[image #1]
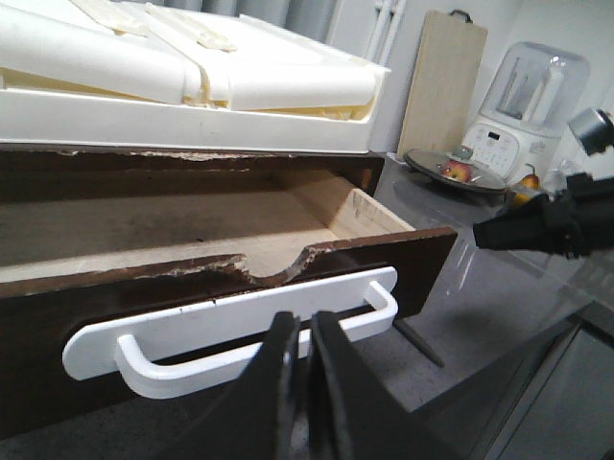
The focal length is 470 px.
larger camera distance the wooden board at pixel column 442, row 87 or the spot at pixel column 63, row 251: wooden board at pixel column 442, row 87
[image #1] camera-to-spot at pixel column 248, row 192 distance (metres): 0.466
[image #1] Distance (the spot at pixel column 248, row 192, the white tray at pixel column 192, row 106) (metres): 0.180
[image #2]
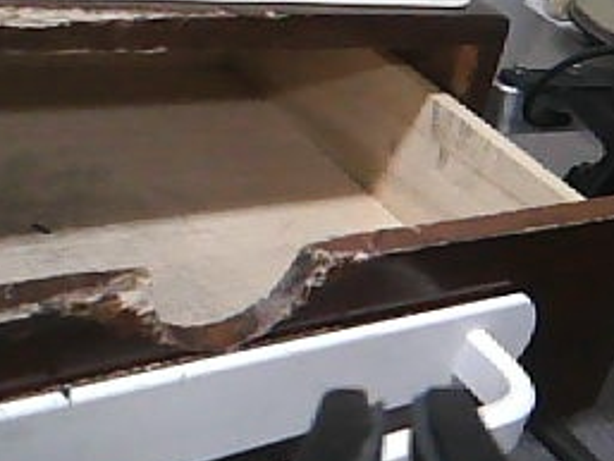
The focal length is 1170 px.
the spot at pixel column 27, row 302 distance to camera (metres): 0.223
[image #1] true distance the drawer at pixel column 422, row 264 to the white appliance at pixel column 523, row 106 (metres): 0.914
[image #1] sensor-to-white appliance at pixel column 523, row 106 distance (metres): 1.099
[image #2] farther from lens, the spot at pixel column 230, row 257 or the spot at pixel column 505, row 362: spot at pixel column 230, row 257
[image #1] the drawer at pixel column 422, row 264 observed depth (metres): 0.334
